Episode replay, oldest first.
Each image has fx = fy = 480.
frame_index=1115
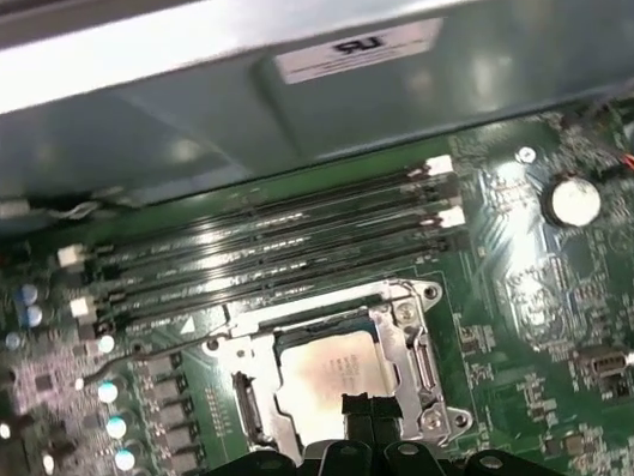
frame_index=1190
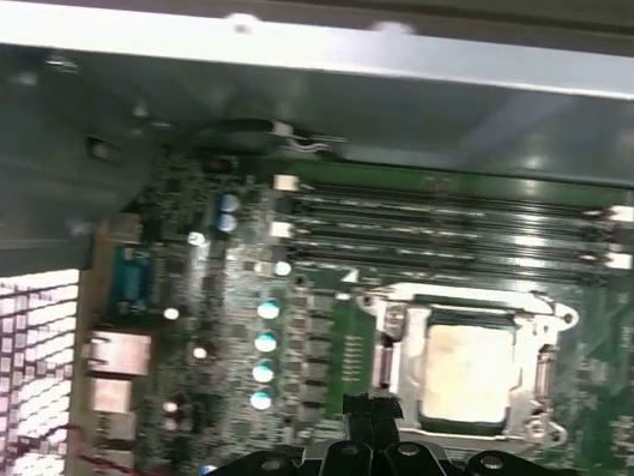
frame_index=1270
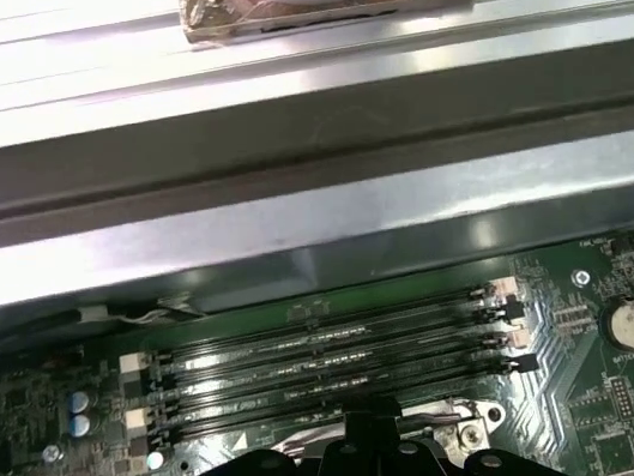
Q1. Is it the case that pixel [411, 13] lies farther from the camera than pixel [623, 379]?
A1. Yes

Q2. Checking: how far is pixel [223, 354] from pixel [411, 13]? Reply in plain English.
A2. 20.3 centimetres or so.

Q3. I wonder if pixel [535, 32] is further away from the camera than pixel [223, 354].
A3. Yes

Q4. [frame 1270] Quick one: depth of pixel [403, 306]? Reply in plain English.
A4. That's 20.2 centimetres.

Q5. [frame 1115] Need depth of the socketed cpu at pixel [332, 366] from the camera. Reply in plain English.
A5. The socketed cpu at pixel [332, 366] sits about 19.4 centimetres away.

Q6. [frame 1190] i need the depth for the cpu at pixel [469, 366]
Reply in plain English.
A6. Around 21.4 centimetres.

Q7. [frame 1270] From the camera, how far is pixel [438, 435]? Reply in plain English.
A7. About 18.7 centimetres from the camera.

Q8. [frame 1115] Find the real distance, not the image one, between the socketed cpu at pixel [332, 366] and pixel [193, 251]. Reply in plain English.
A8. I'd say 7.6 centimetres.

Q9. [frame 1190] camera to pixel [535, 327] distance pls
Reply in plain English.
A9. Roughly 21.5 centimetres from the viewpoint.

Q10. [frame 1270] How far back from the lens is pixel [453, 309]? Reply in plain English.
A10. Approximately 20.0 centimetres.

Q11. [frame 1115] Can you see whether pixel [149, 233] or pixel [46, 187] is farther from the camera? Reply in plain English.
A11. It's pixel [149, 233].

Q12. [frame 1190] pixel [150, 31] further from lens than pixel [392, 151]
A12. No

